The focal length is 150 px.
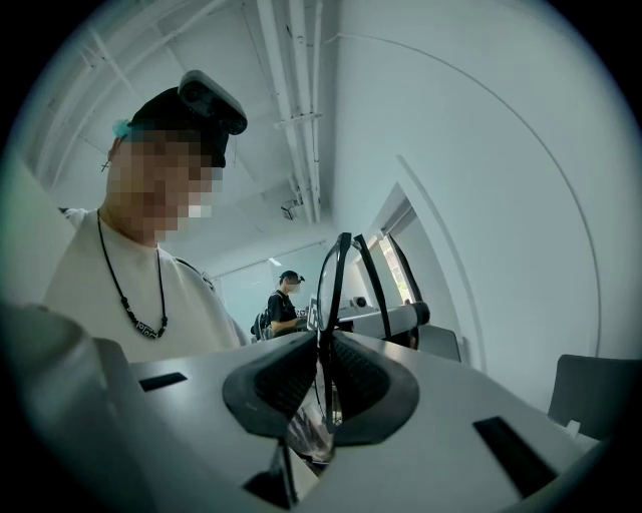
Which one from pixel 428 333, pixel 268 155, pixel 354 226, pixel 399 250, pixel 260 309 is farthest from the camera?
pixel 260 309

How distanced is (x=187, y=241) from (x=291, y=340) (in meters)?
4.250

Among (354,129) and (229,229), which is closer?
(354,129)

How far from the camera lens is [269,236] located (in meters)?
2.806

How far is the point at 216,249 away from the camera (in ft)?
9.128

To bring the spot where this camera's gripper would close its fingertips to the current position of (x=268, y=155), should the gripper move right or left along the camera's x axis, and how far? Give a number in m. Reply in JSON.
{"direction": "left", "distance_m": 0.863}

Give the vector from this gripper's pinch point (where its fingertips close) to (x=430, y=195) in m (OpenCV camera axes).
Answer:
(0.454, -0.311, 0.431)

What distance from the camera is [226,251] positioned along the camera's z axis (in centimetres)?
276.8

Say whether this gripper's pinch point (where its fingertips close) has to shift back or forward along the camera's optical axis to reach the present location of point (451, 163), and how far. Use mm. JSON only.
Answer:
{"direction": "forward", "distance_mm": 277}

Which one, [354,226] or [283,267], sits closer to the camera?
[354,226]

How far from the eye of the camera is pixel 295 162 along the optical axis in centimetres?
149.1

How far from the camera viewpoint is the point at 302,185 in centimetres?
188.5

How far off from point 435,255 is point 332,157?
153.6 cm

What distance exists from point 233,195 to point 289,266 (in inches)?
69.99

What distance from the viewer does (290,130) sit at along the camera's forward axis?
110.2 centimetres

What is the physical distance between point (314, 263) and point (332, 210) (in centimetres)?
97.2

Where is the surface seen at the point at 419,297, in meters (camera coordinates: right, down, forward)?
(0.831, 0.354, 1.178)

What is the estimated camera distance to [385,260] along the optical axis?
1.489 metres

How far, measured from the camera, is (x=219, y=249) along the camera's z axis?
2781mm

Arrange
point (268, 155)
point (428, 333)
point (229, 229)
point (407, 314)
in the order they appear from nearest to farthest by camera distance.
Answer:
point (407, 314) < point (428, 333) < point (268, 155) < point (229, 229)

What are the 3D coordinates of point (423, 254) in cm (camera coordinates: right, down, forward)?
(71.9, -1.3, 98.8)

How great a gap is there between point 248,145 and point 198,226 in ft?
7.754

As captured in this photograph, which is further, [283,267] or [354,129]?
[283,267]

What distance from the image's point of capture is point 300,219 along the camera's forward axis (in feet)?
9.348

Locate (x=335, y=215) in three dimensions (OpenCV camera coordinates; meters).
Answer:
(0.178, -0.690, 2.491)

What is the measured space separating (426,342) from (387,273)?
90.5 cm

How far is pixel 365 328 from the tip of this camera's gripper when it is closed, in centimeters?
7.6
